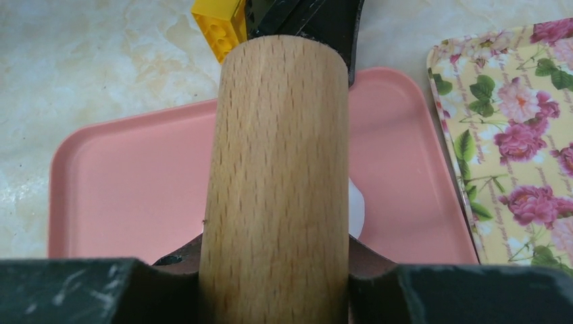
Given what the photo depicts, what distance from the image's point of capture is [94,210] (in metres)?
0.238

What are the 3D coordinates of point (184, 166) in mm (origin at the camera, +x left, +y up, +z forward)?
(84, -2, 241)

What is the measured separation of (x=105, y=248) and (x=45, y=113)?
143 mm

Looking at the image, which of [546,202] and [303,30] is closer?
[303,30]

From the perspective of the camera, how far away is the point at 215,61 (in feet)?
0.871

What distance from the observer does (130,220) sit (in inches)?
9.19

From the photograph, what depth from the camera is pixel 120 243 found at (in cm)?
23.0

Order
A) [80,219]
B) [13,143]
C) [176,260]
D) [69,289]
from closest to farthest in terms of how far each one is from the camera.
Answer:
1. [69,289]
2. [176,260]
3. [80,219]
4. [13,143]

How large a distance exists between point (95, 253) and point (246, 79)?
8.91 inches

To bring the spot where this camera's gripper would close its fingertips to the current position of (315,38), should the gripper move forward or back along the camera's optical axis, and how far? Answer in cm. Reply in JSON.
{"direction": "forward", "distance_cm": 4.3}

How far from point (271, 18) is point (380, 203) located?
0.148 meters

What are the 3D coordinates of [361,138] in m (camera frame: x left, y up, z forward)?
(-0.060, 0.021, 0.234)

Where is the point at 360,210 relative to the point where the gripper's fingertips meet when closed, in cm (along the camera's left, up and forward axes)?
(-5.8, -1.4, 6.7)

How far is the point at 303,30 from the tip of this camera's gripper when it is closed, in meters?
0.110

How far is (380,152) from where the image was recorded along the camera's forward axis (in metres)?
0.230

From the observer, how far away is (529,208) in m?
0.209

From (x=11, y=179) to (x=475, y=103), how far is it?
398 mm

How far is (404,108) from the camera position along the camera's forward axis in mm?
236

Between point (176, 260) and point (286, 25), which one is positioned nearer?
point (176, 260)

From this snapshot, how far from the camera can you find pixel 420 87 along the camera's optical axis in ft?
0.795

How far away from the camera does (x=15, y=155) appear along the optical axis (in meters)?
0.259

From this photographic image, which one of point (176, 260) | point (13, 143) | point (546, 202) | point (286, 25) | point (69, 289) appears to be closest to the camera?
point (69, 289)

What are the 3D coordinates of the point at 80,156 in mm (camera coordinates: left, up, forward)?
(179, 6, 250)

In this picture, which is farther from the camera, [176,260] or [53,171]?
[53,171]

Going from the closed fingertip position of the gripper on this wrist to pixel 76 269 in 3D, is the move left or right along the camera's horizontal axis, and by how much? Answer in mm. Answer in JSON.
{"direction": "left", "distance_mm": 20}

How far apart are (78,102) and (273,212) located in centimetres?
28.5

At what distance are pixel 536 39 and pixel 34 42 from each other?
460 mm
